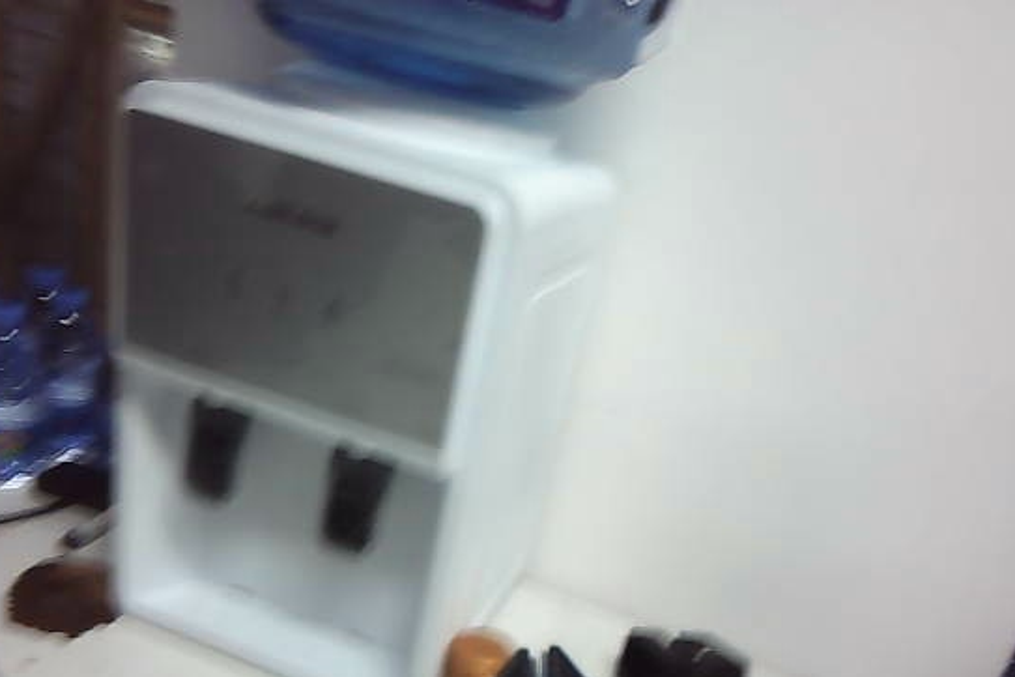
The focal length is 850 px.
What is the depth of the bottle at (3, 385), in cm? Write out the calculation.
Physical size ≈ 16.3 cm
Edge pixels: (3, 302), (3, 481)
Size in pixels = 481 − 302 = 179 px
Depth = focal length × physical size / size in pixels = 850 × 16.3 / 179 = 77.4 cm
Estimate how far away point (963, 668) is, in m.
0.72
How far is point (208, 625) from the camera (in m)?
0.63
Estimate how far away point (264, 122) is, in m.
0.47
